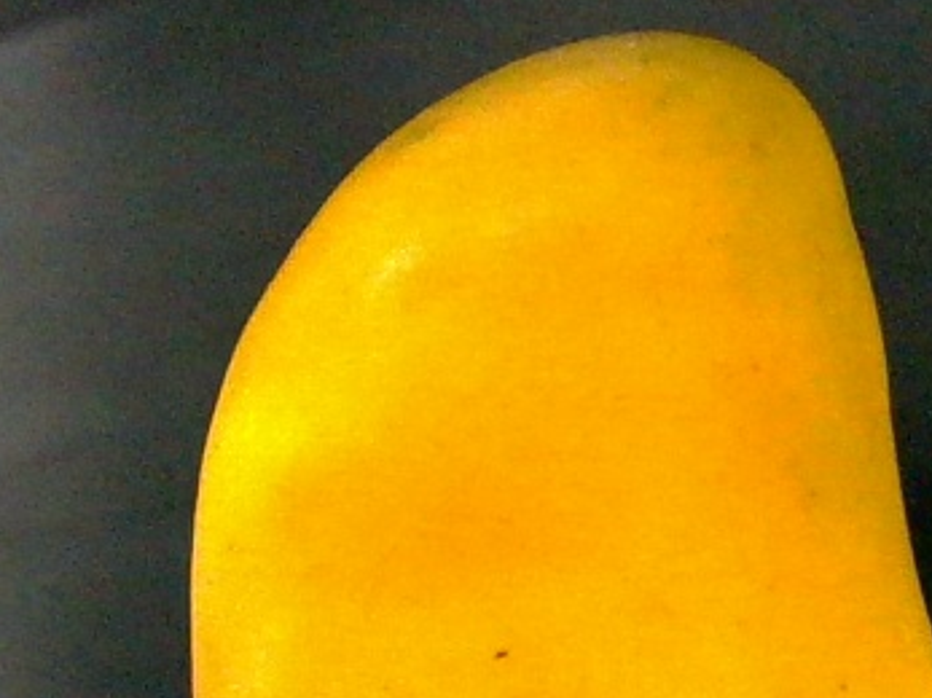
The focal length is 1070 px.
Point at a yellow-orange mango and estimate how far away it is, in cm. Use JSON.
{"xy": [576, 621], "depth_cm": 6.7}
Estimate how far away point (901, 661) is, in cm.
7.0
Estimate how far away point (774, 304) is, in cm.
6.9
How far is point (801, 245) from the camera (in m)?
0.071
